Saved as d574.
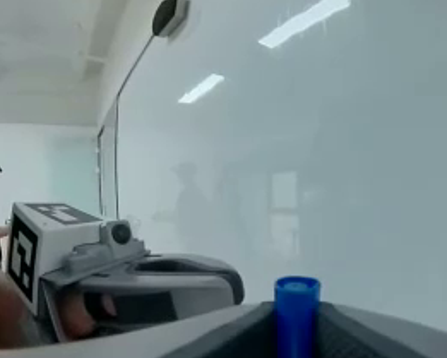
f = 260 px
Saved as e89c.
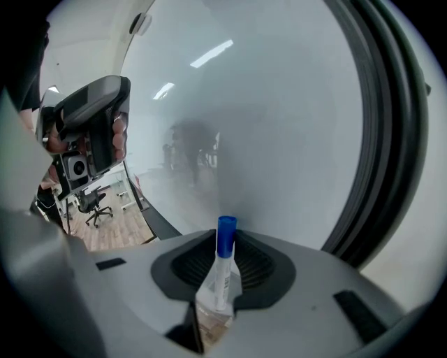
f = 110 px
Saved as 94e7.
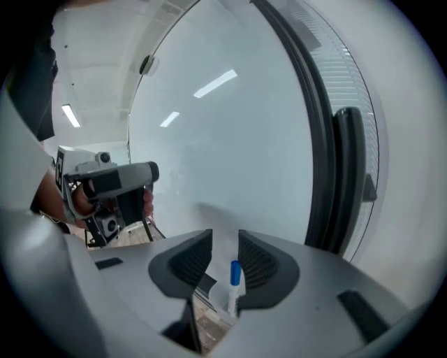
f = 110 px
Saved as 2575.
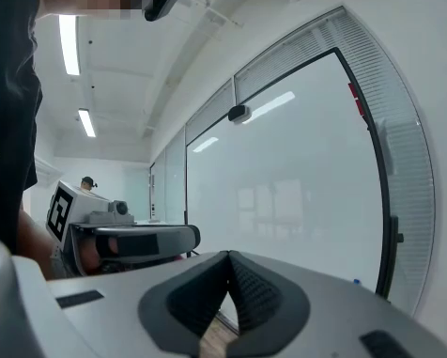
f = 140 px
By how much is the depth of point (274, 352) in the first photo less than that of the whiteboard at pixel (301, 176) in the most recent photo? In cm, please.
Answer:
33.9 cm
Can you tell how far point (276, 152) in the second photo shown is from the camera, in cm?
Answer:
around 7.0 cm
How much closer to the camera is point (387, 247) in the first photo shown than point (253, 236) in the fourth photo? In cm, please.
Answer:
43.2 cm
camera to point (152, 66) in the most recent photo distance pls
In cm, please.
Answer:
around 200.3 cm
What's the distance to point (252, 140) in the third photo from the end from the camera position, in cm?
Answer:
around 8.0 cm
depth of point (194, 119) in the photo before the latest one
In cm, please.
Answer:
around 16.5 cm
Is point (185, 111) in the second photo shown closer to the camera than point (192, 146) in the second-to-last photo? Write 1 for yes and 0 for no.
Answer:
1
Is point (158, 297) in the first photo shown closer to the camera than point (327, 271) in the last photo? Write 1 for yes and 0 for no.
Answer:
1
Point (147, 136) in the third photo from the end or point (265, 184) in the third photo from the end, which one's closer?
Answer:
point (265, 184) in the third photo from the end
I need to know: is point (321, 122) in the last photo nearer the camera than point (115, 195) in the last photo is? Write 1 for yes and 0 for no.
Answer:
1
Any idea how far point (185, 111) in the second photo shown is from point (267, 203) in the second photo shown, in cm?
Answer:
around 13.8 cm
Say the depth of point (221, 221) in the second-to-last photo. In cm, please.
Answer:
around 17.0 cm
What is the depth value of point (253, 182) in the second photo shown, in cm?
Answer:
around 8.9 cm
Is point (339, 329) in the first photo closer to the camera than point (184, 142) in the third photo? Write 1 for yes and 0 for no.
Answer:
1
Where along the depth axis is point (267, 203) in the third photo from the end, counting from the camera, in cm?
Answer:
around 8.7 cm
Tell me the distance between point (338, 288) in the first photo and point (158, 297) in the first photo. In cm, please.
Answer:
around 15.0 cm
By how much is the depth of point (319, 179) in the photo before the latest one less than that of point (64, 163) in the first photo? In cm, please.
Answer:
417.1 cm
